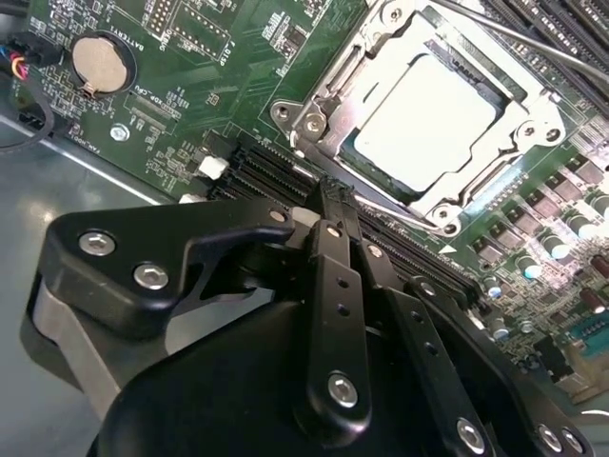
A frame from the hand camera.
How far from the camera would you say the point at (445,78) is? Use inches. The photo places the point at (445,78) at a depth of 5 inches.
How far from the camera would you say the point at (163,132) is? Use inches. The photo places the point at (163,132) at a depth of 6 inches.
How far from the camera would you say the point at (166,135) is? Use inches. The photo places the point at (166,135) at a depth of 6 inches.
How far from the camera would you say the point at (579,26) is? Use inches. The photo places the point at (579,26) at a depth of 5 inches.
